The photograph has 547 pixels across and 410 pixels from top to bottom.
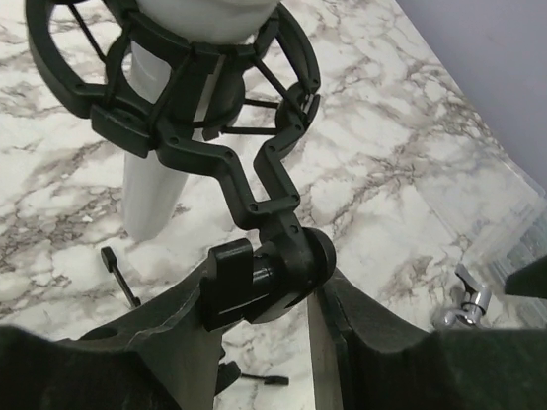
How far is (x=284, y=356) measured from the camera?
0.360 m

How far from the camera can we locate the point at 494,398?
2.9cm

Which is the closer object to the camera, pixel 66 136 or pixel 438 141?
pixel 66 136

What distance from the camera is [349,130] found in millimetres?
526

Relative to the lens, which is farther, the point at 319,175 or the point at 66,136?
the point at 319,175

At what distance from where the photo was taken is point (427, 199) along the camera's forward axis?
0.526 meters

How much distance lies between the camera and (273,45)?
0.541 metres

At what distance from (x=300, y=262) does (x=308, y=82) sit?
66 mm

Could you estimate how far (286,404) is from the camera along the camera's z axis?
0.341 m

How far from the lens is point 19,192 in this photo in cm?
33.8

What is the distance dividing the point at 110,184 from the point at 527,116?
2.153 ft

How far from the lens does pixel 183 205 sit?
0.389 metres

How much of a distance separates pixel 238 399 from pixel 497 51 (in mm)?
675

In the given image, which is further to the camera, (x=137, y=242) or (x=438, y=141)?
(x=438, y=141)

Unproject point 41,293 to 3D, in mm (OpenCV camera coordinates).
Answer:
(-185, 71, 311)

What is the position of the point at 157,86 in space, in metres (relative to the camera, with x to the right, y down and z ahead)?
(-0.036, -0.036, 0.121)

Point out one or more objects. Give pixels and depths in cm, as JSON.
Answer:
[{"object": "microphone", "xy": [192, 2], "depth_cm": 9.7}]

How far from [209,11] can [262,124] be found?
1.240ft
